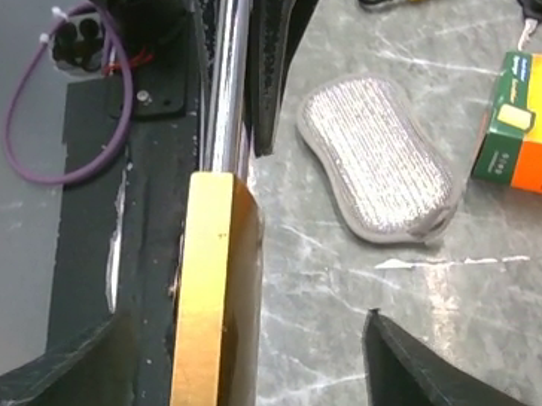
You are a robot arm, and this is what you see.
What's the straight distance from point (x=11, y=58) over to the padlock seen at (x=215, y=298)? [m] 0.562 metres.
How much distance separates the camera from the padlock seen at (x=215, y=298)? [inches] 4.1 inches.
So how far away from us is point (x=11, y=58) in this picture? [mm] 584 millimetres.
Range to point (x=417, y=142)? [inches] 18.2 inches.
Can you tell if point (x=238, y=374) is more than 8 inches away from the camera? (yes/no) No.
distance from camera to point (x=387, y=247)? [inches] 17.6 inches.
